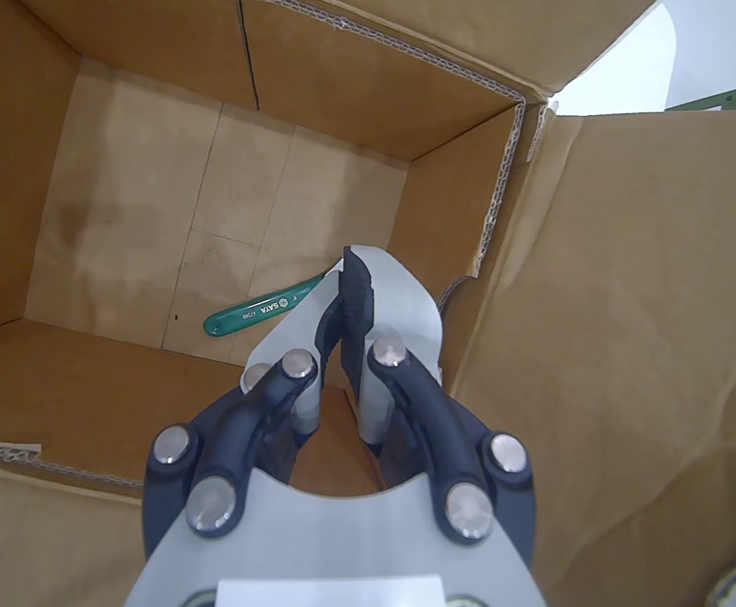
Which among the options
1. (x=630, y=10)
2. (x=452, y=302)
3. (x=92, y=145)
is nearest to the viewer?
(x=630, y=10)

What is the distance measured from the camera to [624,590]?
0.13m

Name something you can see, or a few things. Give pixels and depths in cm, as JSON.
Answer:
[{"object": "green-handled wrench", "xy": [253, 314], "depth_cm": 29.3}]

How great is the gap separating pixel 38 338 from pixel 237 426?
0.27 meters

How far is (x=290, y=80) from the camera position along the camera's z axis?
199 mm

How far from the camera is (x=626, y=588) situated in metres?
0.13

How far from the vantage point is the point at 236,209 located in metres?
0.28

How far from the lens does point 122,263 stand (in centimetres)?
27.0

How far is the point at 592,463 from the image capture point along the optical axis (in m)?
0.14

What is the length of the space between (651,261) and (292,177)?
10.13 inches

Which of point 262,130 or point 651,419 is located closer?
point 651,419

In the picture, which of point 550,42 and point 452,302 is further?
point 452,302

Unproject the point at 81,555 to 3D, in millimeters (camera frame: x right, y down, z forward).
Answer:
(-133, 118, 149)

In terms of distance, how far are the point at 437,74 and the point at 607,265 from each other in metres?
0.12

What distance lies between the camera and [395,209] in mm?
317

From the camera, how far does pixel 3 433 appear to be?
0.14 meters

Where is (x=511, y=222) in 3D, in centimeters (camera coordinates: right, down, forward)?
(7.0, -4.0, 17.0)

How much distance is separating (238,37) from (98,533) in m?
0.25
